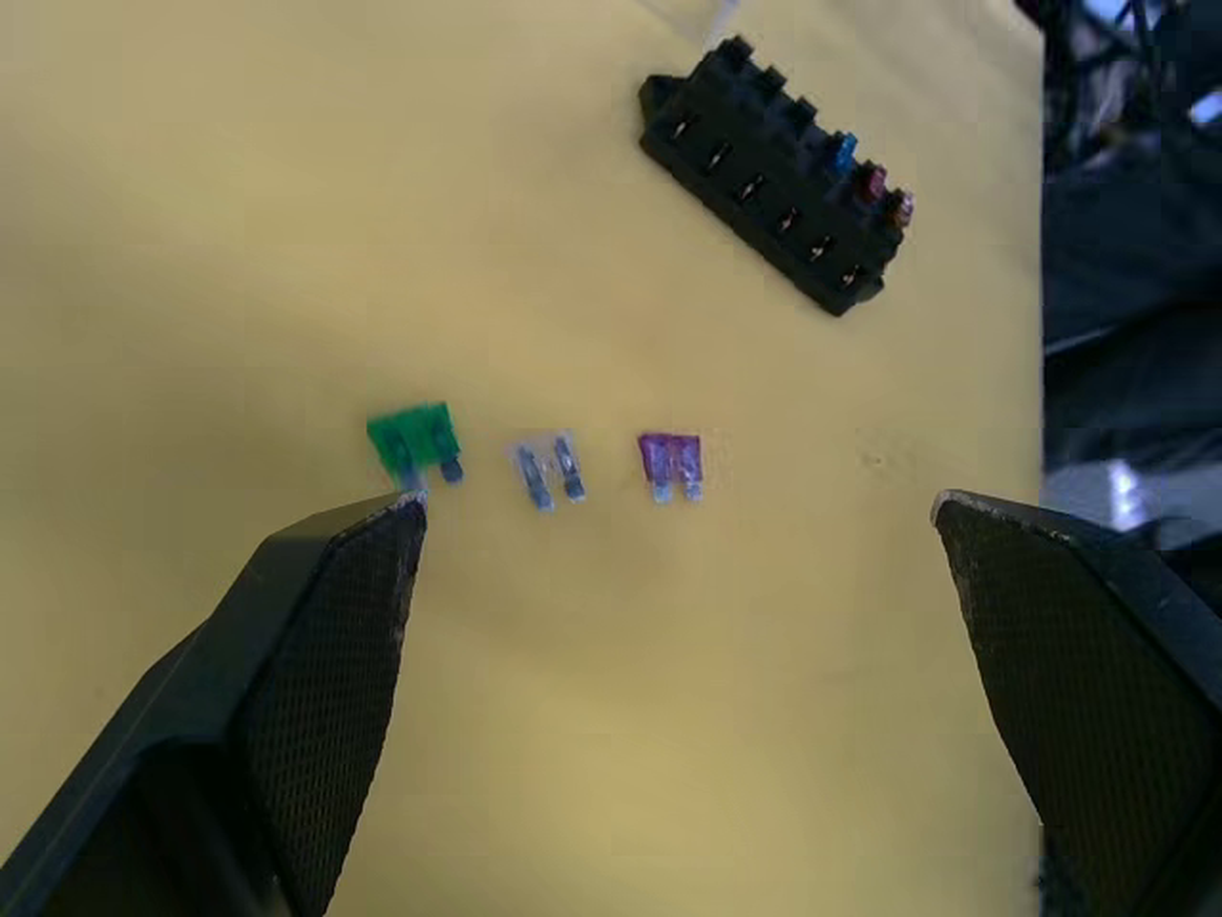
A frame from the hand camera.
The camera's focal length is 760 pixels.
which farther the green fuse located at column 417, row 444 or the purple fuse located at column 661, row 461: the purple fuse
measured depth of the grey fuse located at column 547, row 469: 0.185 meters
point-to-point distance the green fuse located at column 417, row 444–the grey fuse located at column 547, row 469: 0.034 meters
estimated width of the green fuse located at column 417, row 444: 0.017 meters
